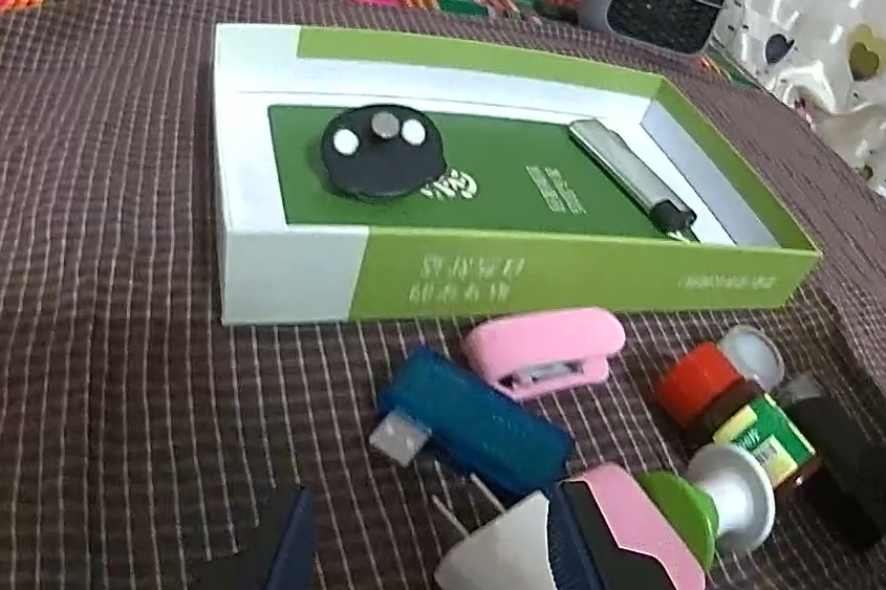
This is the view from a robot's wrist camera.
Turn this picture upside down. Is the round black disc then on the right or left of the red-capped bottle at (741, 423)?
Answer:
Right
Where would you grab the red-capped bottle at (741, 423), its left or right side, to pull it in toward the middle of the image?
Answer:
Left
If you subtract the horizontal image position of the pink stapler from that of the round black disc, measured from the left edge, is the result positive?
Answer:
No
